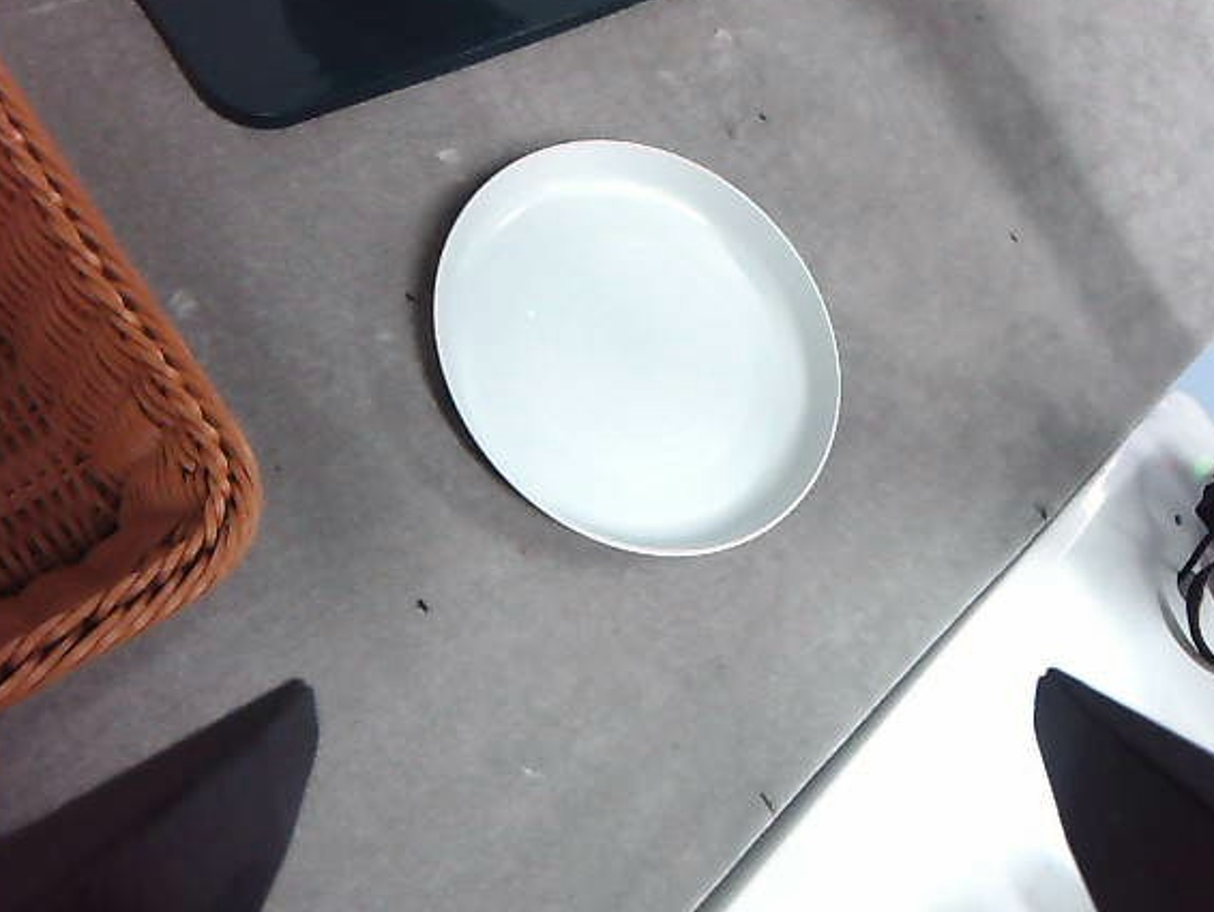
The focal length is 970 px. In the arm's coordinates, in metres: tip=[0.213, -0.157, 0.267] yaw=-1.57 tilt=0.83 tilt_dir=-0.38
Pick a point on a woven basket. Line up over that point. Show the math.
Woven basket: pixel (73, 488)
Going straight down, the gripper lands at: (409, 814)
Offset right in the picture ≈ -0.117 m
Offset up in the picture ≈ 0.094 m
Picture right, in the arm's axes = (cos(yaw), sin(yaw)) = (cos(-1.57), sin(-1.57)) = (0.001, -1.000)
Picture up, in the arm's axes = (-sin(yaw), cos(yaw)) = (1.000, 0.001)
Move = offset right * picture right + offset up * picture up = -0.117 * (0.001, -1.000) + 0.094 * (1.000, 0.001) = (0.094, 0.117) m
New position = tip + move = (0.213, -0.157) + (0.094, 0.117) = (0.307, -0.040) m
Length of the move = sqrt(0.094^2 + 0.117^2) = 0.150 m
Lined up already (within 0.02 m)? 0.150 >= 0.02, so no
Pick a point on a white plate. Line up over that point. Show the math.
White plate: pixel (635, 346)
Going straight down, the gripper lands at: (409, 814)
Offset right in the picture ≈ 0.074 m
Offset up in the picture ≈ 0.191 m
Picture right, in the arm's axes = (cos(yaw), sin(yaw)) = (cos(-1.57), sin(-1.57)) = (0.001, -1.000)
Picture up, in the arm's axes = (-sin(yaw), cos(yaw)) = (1.000, 0.001)
Move = offset right * picture right + offset up * picture up = 0.074 * (0.001, -1.000) + 0.191 * (1.000, 0.001) = (0.191, -0.074) m
New position = tip + move = (0.213, -0.157) + (0.191, -0.074) = (0.404, -0.231) m
Length of the move = sqrt(0.191^2 + (-0.074)^2) = 0.205 m
Lined up already (within 0.02 m)? 0.205 >= 0.02, so no
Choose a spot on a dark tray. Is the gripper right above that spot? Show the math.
Dark tray: pixel (406, 16)
Going straight down, the gripper lands at: (409, 814)
Offset right in the picture ≈ -0.038 m
Offset up in the picture ≈ 0.316 m
Picture right, in the arm's axes = (cos(yaw), sin(yaw)) = (cos(-1.57), sin(-1.57)) = (0.001, -1.000)
Picture up, in the arm's axes = (-sin(yaw), cos(yaw)) = (1.000, 0.001)
Move = offset right * picture right + offset up * picture up = -0.038 * (0.001, -1.000) + 0.316 * (1.000, 0.001) = (0.316, 0.038) m
New position = tip + move = (0.213, -0.157) + (0.316, 0.038) = (0.529, -0.119) m
Length of the move = sqrt(0.316^2 + 0.038^2) = 0.318 m
Lined up (within 0.02 m)? 0.318 >= 0.02, so no
